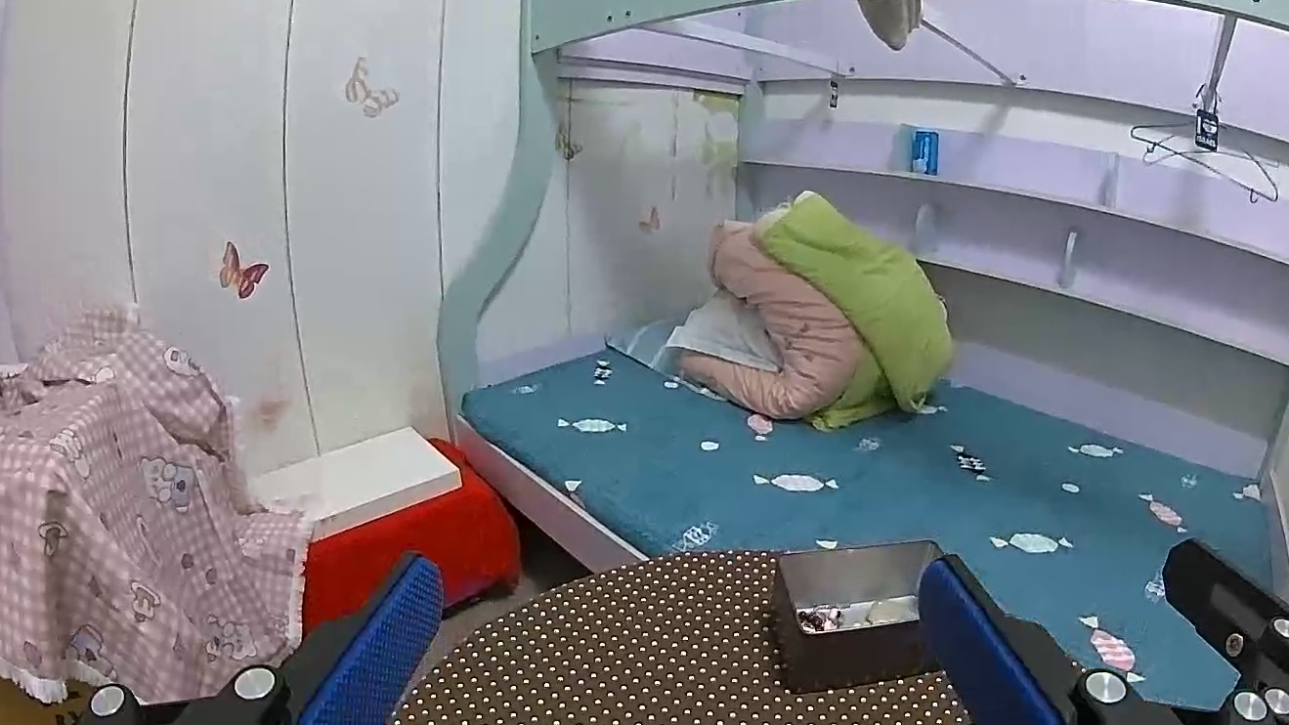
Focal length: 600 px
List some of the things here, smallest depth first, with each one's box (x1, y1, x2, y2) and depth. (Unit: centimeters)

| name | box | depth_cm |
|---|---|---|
| brown storage box | [773, 541, 942, 693] | 39.0 |
| white box | [251, 428, 462, 540] | 118.0 |
| red stool | [302, 440, 521, 635] | 130.0 |
| pink blanket | [680, 222, 866, 419] | 139.6 |
| green blanket | [756, 193, 954, 429] | 141.3 |
| blue can | [911, 129, 939, 176] | 154.3 |
| white pillow | [666, 290, 782, 372] | 159.4 |

